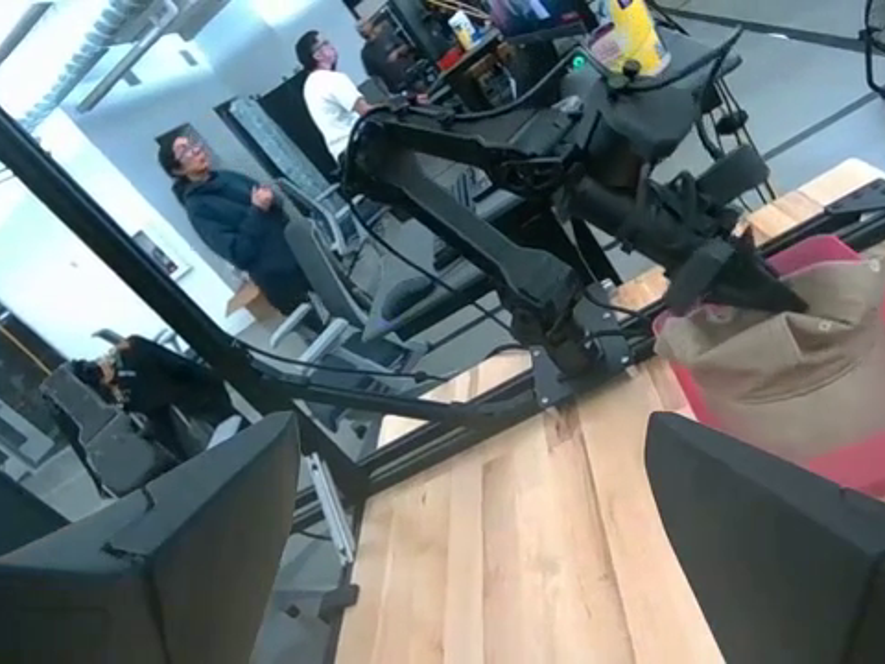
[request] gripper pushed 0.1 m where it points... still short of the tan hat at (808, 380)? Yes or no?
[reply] Yes
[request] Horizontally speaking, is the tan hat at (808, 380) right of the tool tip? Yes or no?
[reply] Yes
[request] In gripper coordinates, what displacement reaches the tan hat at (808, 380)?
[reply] Right by 0.281 m, then down by 0.132 m, then forward by 0.311 m
